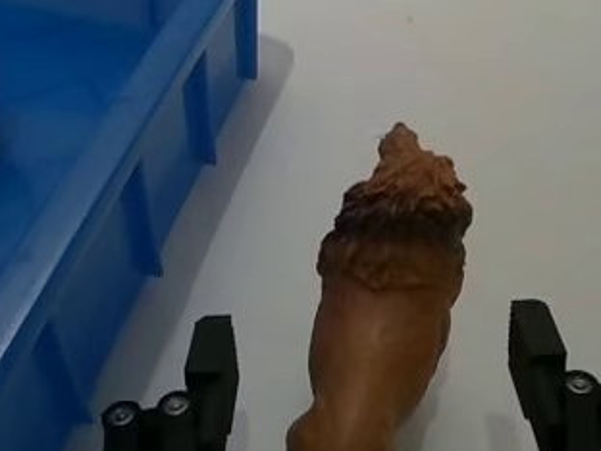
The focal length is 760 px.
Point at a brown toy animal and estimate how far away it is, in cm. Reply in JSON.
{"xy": [390, 265], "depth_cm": 16.7}
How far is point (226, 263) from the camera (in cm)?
23.4
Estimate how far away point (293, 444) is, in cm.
15.0
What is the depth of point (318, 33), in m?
0.321
